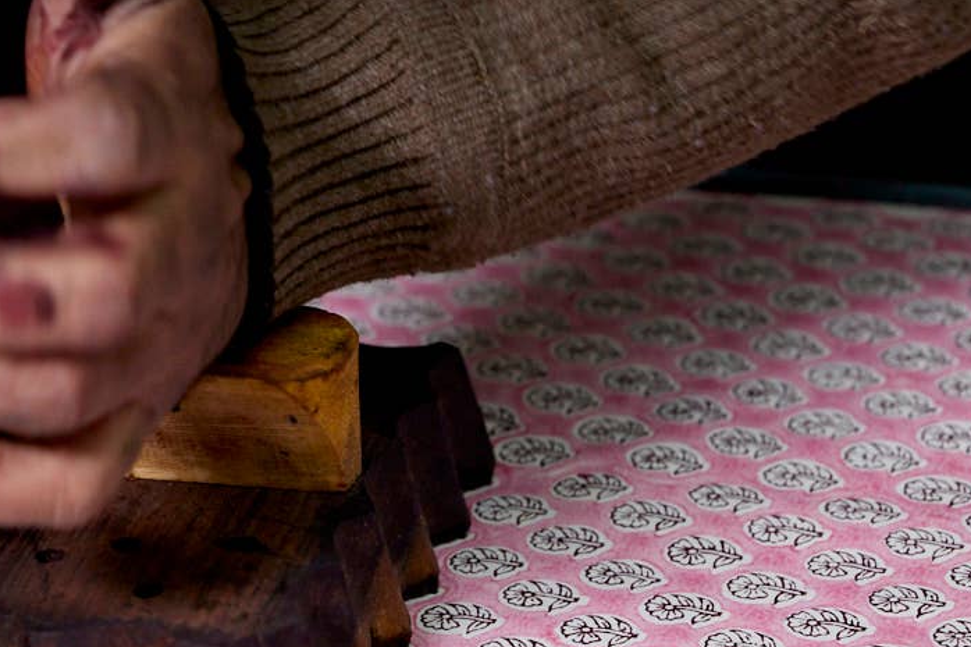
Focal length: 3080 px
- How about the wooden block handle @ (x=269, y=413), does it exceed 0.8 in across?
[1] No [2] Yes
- 2
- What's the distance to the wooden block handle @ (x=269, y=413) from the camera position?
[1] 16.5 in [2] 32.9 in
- 2
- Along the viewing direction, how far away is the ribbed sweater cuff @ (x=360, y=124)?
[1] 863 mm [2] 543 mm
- 1
